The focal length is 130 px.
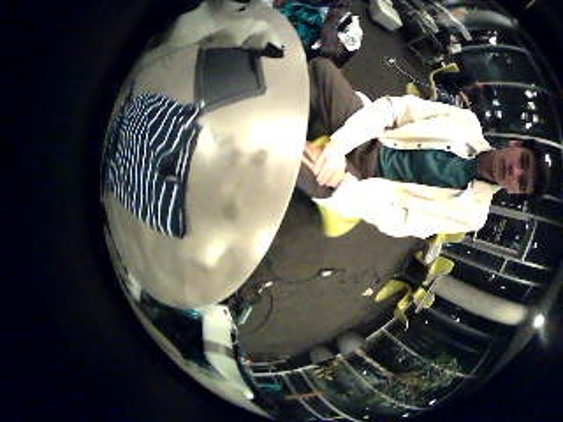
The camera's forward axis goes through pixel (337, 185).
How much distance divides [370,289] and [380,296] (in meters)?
0.486

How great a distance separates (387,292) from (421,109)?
2.652 meters

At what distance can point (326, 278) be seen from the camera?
124.5cm

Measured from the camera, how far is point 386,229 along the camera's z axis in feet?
1.464

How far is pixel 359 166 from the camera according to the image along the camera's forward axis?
0.524m

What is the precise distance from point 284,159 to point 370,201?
0.314 m

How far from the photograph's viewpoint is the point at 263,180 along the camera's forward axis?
212mm

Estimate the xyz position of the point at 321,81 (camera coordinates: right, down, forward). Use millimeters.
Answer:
(-60, -378, 400)

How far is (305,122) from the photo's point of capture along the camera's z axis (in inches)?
9.31

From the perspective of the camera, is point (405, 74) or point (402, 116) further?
point (405, 74)

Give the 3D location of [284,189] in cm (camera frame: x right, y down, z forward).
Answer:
(-9.9, 0.6, 23.4)

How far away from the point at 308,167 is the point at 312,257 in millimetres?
1030

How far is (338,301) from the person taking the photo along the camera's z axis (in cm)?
140.0

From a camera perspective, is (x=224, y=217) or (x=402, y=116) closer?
(x=224, y=217)

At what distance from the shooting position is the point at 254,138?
0.195 m

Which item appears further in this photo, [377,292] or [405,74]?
[377,292]

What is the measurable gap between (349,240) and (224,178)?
4.328 ft

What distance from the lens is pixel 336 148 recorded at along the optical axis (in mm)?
429

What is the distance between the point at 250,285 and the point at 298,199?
914 millimetres

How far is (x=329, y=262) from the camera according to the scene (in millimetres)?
1235

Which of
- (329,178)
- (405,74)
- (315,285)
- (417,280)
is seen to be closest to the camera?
(329,178)

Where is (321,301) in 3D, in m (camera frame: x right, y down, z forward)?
(-0.198, 1.392, 1.255)

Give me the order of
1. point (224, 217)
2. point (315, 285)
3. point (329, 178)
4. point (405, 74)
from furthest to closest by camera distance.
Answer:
1. point (405, 74)
2. point (315, 285)
3. point (329, 178)
4. point (224, 217)
